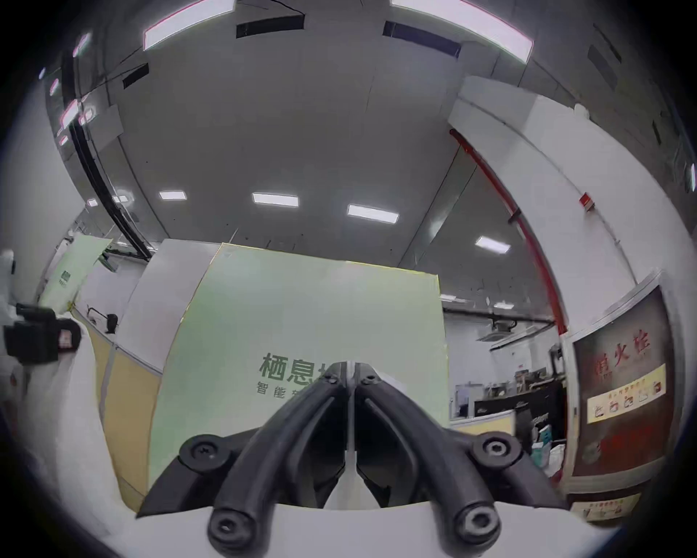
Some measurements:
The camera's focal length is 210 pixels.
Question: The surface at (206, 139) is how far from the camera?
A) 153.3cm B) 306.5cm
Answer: B

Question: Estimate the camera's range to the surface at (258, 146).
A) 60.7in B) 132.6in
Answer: B

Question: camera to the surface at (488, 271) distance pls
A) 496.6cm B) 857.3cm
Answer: A

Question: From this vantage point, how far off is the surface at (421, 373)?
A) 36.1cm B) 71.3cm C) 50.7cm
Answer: B

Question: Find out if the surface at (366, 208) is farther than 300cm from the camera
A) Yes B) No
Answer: A

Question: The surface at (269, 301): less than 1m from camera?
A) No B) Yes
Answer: B

